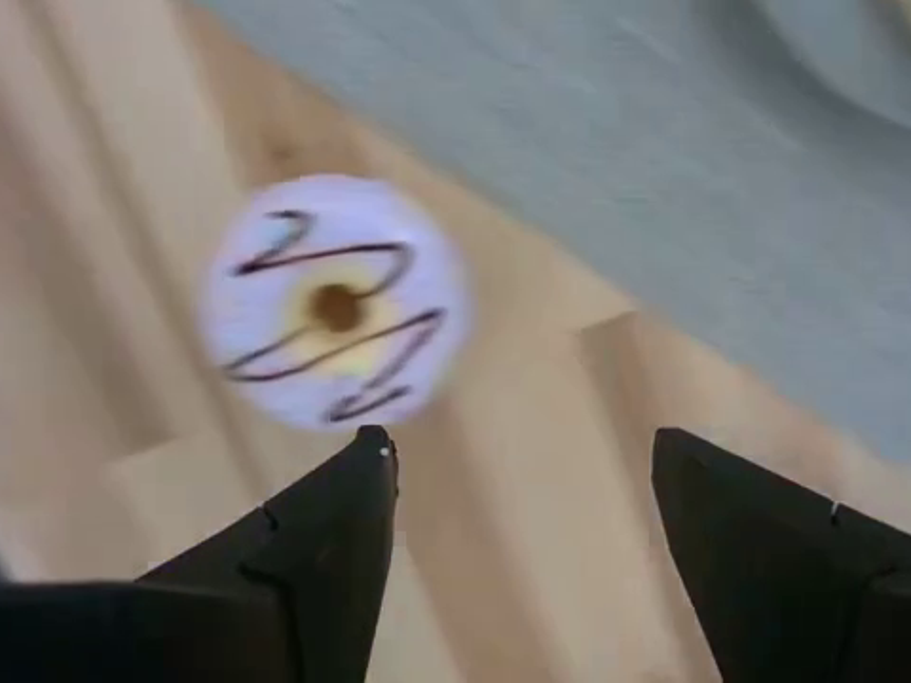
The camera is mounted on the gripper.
Input: In this wrist-cam shot, is the pink donut right of the fingers? (yes/no)
Output: No
Input: Along the gripper's pointing direction, would the pink donut lie beyond a 7 inches advance? (yes/no)
Output: No
